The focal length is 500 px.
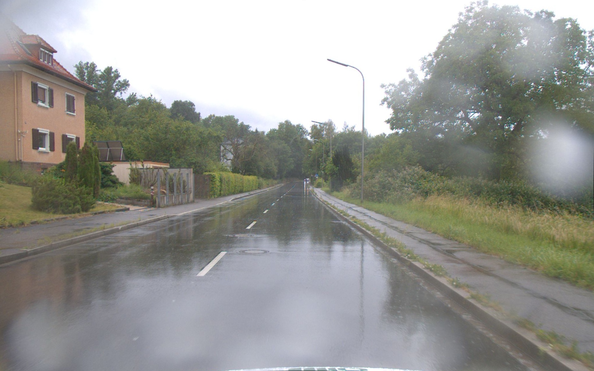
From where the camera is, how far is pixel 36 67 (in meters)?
32.9

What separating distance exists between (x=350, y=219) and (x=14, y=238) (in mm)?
12011

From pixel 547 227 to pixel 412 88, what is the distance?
29.4 metres

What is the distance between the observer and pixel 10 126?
105 ft

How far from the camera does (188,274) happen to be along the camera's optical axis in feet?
27.1

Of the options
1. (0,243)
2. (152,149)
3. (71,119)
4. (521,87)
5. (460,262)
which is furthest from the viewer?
(152,149)

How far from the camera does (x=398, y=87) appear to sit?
4101 cm

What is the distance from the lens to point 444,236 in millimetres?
13252

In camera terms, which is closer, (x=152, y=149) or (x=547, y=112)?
(x=547, y=112)

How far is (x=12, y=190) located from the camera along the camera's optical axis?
20956 mm

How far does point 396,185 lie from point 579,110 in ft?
42.2

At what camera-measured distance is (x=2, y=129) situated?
105ft

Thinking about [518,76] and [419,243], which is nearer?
[419,243]

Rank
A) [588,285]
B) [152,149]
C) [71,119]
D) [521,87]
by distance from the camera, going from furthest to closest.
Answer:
[152,149] > [71,119] > [521,87] > [588,285]

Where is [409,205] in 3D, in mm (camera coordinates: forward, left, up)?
(24631, -5327, -1068)

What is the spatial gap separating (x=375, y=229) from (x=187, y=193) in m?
23.0

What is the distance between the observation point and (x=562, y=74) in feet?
110

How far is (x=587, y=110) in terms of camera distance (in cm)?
3309

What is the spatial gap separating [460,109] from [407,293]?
33544 mm

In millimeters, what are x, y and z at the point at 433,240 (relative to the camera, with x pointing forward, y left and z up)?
(12269, -3235, -1351)

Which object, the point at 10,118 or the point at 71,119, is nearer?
the point at 10,118

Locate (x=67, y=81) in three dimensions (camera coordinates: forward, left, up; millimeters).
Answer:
(36846, 17263, 7097)

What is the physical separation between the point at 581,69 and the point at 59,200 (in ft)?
109
